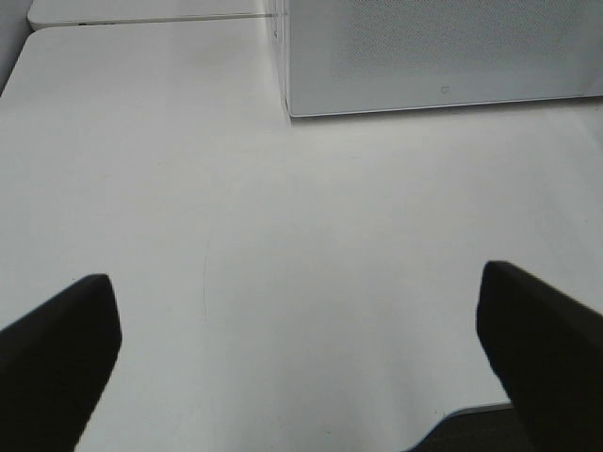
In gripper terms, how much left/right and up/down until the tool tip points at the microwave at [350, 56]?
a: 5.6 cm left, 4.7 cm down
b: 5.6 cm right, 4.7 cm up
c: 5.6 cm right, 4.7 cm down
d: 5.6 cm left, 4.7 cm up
b

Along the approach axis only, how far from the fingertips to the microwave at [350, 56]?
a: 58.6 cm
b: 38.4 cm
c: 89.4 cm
b

